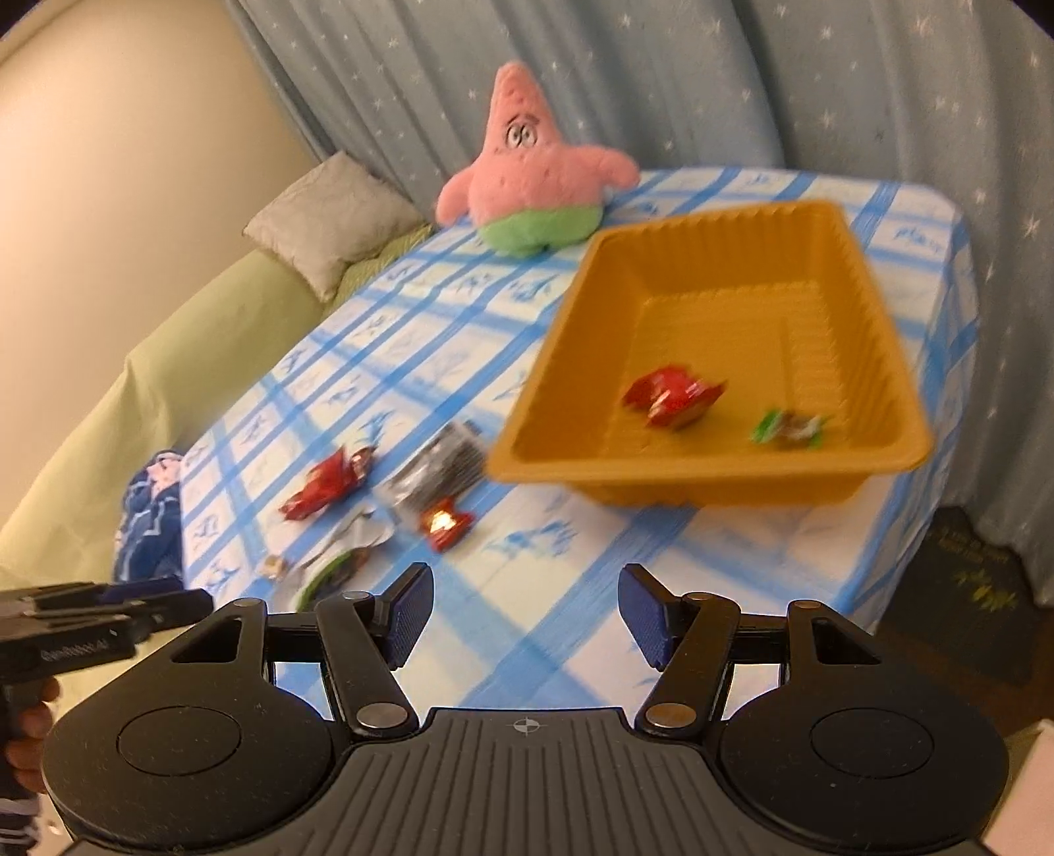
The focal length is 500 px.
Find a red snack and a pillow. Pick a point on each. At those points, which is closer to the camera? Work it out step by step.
Red snack: at (675, 400), depth ≈ 27.9 cm
Pillow: at (338, 215), depth ≈ 129.0 cm
Depths: 27.9 < 129.0
Closer to the camera: red snack
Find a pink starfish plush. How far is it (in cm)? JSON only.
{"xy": [532, 191], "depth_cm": 49.9}
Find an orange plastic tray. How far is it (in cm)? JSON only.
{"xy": [763, 298], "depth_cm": 35.5}
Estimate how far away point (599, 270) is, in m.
0.377
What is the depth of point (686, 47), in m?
0.468
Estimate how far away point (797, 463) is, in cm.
18.1
